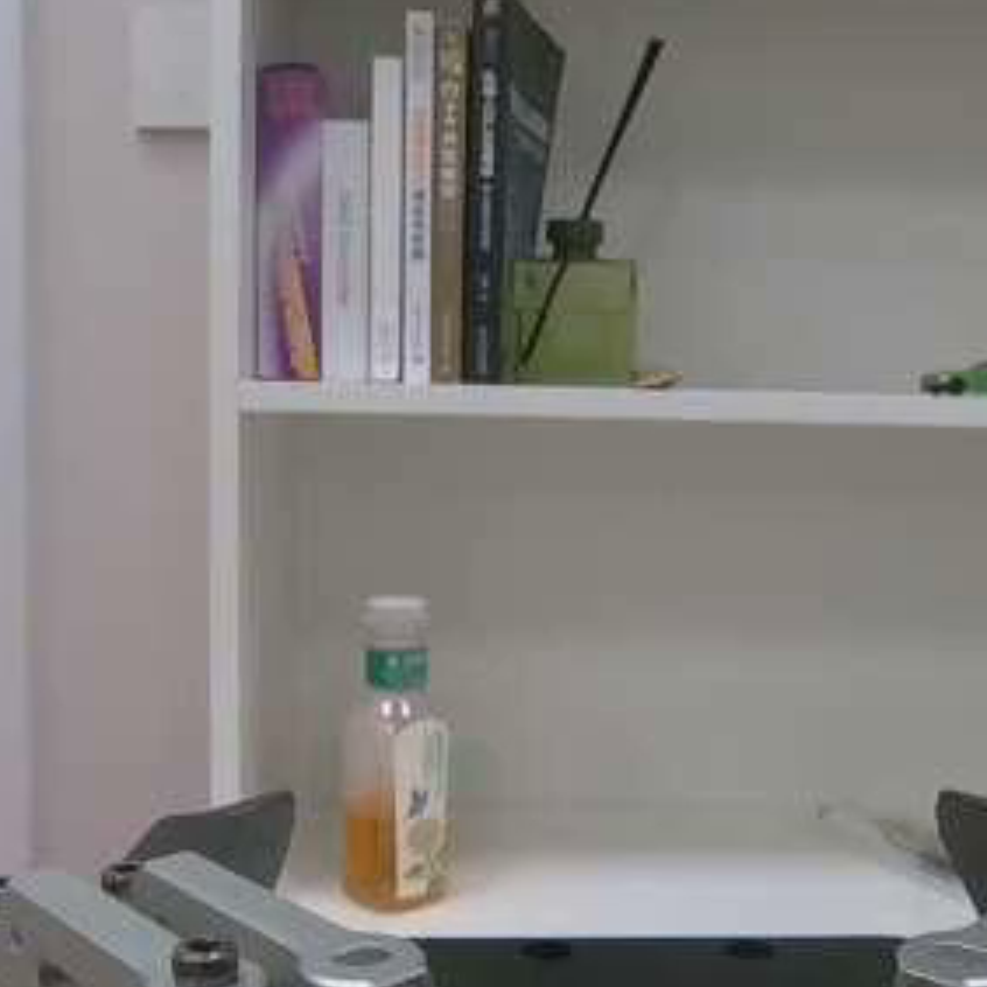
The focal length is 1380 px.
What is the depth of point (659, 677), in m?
1.124
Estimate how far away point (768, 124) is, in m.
1.084
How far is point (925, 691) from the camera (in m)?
1.134
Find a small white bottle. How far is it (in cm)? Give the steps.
Location: (390, 736)
Opposite edges: (393, 596), (393, 908)
Size in the image = 908 - 596 = 312 px
Physical size ≈ 20.3 cm
Distance from the camera = focal length * physical size / size in the image = 1380 * 20.3 / 312 = 89.8 cm
